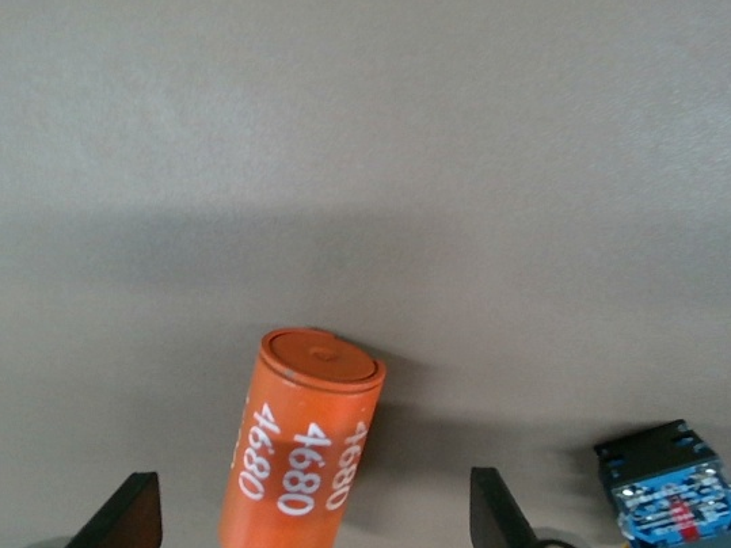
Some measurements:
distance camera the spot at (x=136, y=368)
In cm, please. 22.5 centimetres
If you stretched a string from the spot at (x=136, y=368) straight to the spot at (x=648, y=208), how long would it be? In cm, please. 20.9 centimetres
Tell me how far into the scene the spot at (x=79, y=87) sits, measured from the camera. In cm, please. 20.9 centimetres
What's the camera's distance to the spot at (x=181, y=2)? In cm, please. 19.5 centimetres
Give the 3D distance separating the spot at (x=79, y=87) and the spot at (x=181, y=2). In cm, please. 5.5 centimetres
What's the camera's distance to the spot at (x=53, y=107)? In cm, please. 21.3 centimetres
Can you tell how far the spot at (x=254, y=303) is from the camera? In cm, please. 20.9 centimetres
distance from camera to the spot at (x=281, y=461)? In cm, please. 17.1 centimetres
